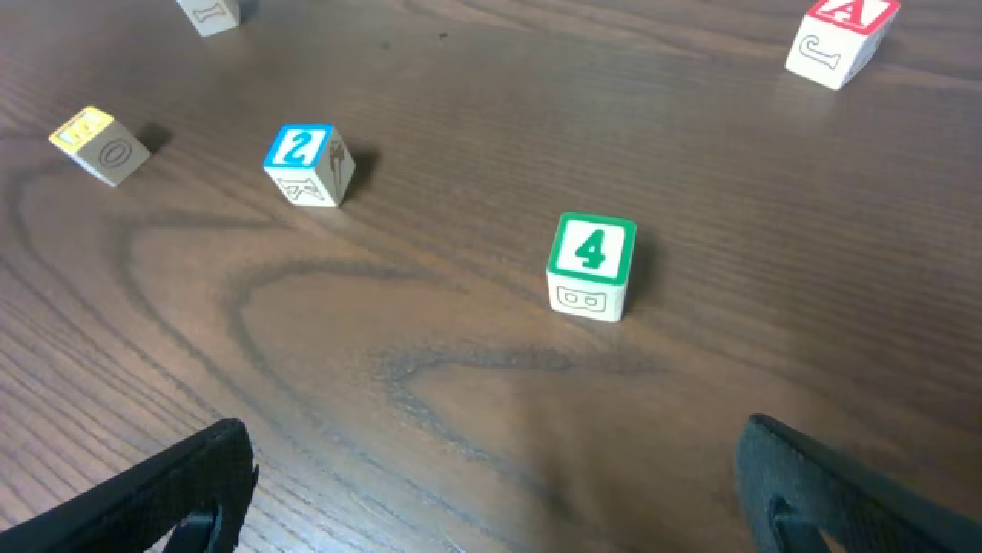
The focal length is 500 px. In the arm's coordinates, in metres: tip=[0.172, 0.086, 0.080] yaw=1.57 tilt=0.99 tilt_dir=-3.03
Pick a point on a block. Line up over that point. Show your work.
Block: pixel (591, 255)
Where the gripper would land: (533, 513)
Error right in the image ≈ 0.029 m
Error up in the image ≈ 0.084 m
Image right, in the arm's axes = (cos(yaw), sin(yaw)) = (cos(1.57), sin(1.57)) = (0.001, 1.000)
Image up, in the arm's axes = (-sin(yaw), cos(yaw)) = (-1.000, 0.001)
Move = error right × image right + error up × image up = 0.029 × (0.001, 1.000) + 0.084 × (-1.000, 0.001) = (-0.084, 0.029) m
Target = tip + move = (0.172, 0.086) + (-0.084, 0.029) = (0.088, 0.115) m
Length of the move = √((-0.084)² + 0.029²) = 0.089 m
Lined up already (within 0.02 m)? 0.089 ≥ 0.02, so no
